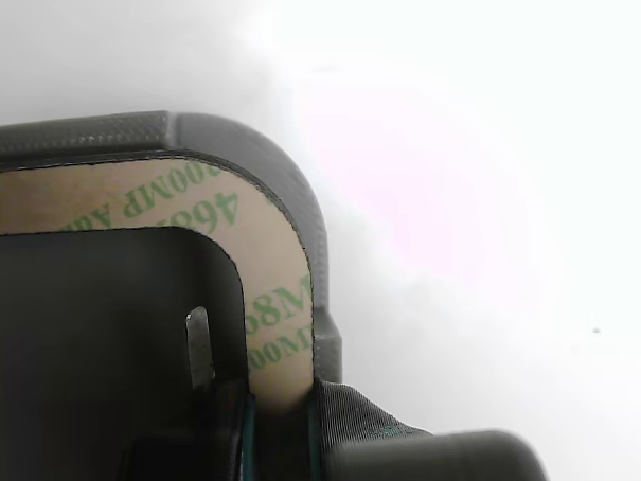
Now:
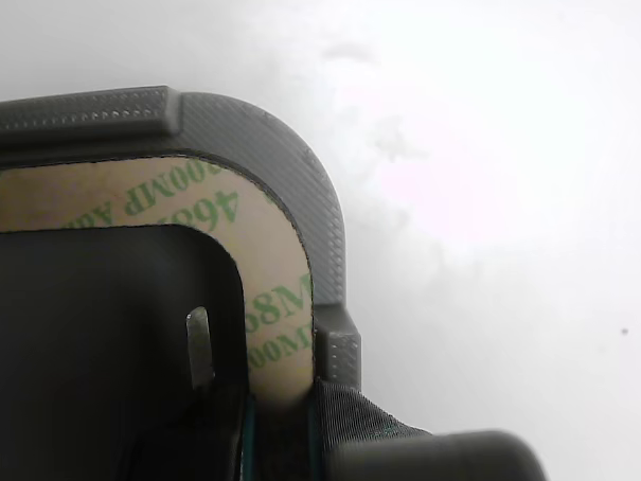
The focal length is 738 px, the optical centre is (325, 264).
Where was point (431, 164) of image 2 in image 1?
[412, 174]
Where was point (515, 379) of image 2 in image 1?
[493, 376]
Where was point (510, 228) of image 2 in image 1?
[487, 233]
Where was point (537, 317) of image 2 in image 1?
[514, 317]
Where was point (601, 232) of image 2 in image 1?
[575, 236]
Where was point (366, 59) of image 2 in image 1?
[350, 75]
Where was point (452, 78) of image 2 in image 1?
[432, 92]
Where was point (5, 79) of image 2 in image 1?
[9, 94]
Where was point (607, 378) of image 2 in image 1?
[582, 375]
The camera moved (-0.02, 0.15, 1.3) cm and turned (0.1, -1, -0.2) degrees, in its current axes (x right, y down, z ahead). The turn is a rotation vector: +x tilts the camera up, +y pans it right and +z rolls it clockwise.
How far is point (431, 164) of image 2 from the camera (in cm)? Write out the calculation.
Same point in image 1: (412, 174)
Lens distortion: small
With the camera's turn undone = (412, 174) rotated by (-0.1, 1, 0.2) degrees = (425, 175)
Parallax in y = 175 - 164 = 11 px
Pixels from centre = 175 - 264 = -89 px
Depth = (focal length * move down - pixels from centre * move ahead) / parallax = (738 * 0.15 - (-89) * 1.3) / 11 = (110.7 - (-115.7)) / 11 = 226.4 / 11 = 20.6 cm
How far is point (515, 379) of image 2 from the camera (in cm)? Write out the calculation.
Same point in image 1: (493, 376)
Lens distortion: too large to triangulate
Depth: about 21.6 cm
